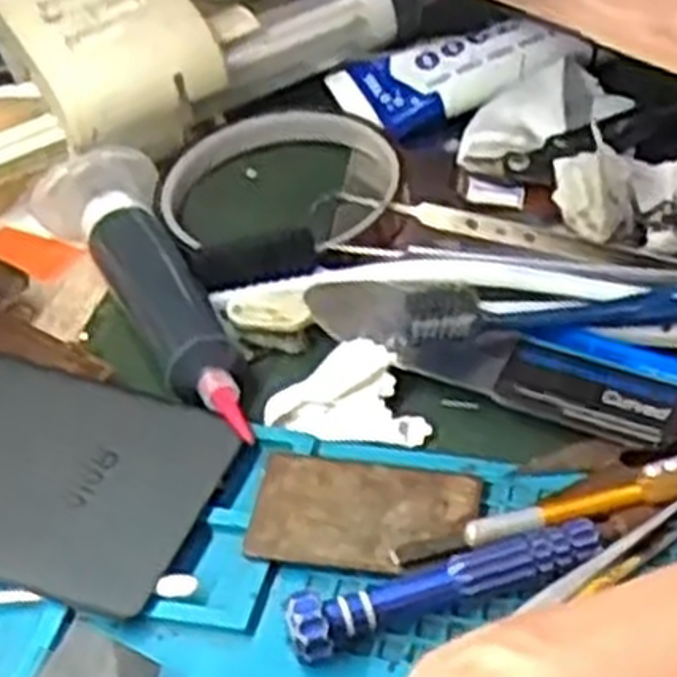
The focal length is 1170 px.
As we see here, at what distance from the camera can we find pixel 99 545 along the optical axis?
0.312 metres

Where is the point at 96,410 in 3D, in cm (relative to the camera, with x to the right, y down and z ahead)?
(-7.0, 2.2, 34.8)

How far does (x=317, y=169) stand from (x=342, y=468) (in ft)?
0.517

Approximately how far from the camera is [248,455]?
1.105 feet

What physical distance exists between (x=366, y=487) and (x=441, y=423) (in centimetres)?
3.5

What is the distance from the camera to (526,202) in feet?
1.361

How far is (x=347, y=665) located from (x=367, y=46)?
0.267 metres

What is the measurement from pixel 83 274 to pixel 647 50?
8.46 inches

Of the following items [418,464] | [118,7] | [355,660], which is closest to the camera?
[355,660]

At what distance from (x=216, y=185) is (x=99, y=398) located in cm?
12.1

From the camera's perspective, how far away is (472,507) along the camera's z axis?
0.313 metres

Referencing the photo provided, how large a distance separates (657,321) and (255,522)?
13.5cm

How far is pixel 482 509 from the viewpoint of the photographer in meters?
0.320

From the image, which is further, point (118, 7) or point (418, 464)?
point (118, 7)

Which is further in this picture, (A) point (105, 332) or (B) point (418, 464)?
(A) point (105, 332)

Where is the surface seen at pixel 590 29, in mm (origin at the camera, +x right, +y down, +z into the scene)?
(91, -109, 437)

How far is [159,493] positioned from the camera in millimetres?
324

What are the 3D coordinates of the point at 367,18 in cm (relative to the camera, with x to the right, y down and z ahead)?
(1.2, -11.7, 46.2)

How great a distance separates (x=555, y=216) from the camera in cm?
41.2

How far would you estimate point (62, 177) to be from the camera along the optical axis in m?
0.418

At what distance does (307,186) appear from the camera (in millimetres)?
451

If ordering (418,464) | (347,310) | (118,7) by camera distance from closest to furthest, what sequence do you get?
(418,464), (347,310), (118,7)
